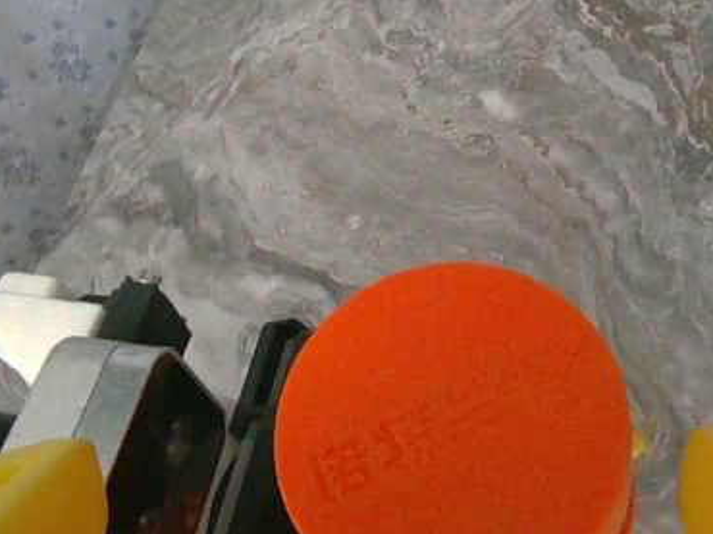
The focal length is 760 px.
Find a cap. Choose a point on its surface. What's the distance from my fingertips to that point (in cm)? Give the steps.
Where the fingertips would meet: at (390, 469), depth ≈ 9.3 cm
Cap: at (448, 425), depth ≈ 9.7 cm
Ahead = object depth - fingertip depth = 9.7 - 9.3 = 0.4 cm
Right of the fingertips ≈ 0.7 cm
Down from the fingertips ≈ -0.4 cm
Total distance = √(ahead² + right² + down²) = √(0.4² + 0.7² + (-0.4)²) = 0.9 cm
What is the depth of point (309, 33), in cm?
58.5
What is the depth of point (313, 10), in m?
0.59
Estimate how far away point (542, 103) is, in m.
0.42
